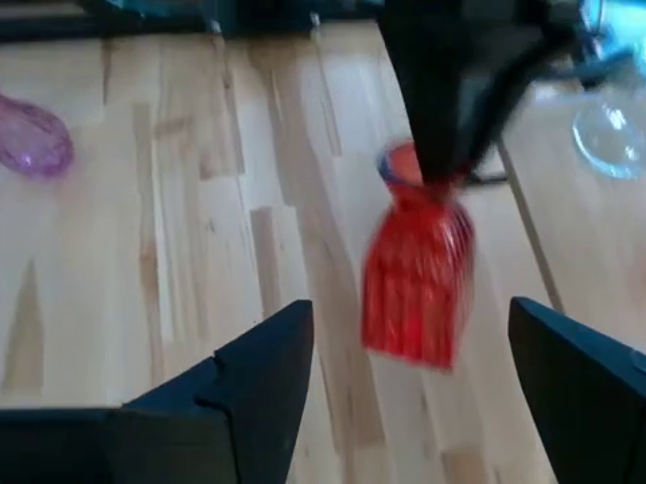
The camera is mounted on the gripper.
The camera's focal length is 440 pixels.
Which way would a fan aimed from the small red vase @ x=419, y=277 at the slimmer pink vase @ x=27, y=139 push the air, right or left as seen by the camera?
=> Left
Is it accurate to tell a viewer of this photo that the slimmer pink vase @ x=27, y=139 sits on the right side of the small red vase @ x=419, y=277?
=> No
With y measured upward from the image's bottom edge, which of the small red vase @ x=419, y=277 or the slimmer pink vase @ x=27, y=139 comes first when sorting by y ascending?
=> The small red vase
First claim: the slimmer pink vase @ x=27, y=139 is nearer the camera than the small red vase @ x=419, y=277. Second claim: the small red vase @ x=419, y=277 is nearer the camera than the slimmer pink vase @ x=27, y=139. Which is false, the first claim or the second claim?
=> The first claim
